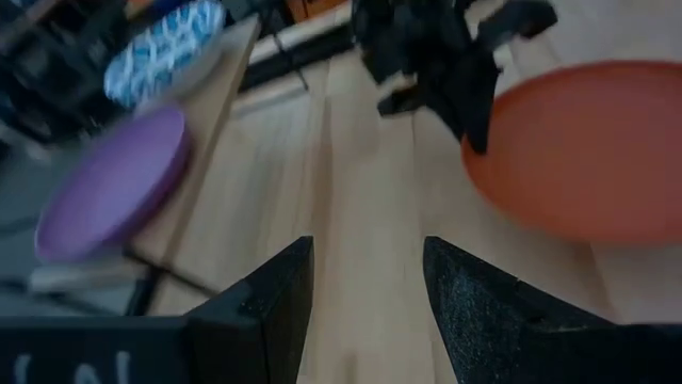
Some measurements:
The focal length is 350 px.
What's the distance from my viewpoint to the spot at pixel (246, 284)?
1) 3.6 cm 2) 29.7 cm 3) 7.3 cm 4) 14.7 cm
3
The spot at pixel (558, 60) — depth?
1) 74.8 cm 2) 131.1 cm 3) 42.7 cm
3
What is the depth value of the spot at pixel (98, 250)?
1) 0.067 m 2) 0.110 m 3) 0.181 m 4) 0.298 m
4
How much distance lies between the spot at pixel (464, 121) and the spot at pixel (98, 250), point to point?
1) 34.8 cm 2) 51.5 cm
1
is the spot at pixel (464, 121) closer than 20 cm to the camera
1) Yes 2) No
2
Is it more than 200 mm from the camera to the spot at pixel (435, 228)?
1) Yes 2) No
1
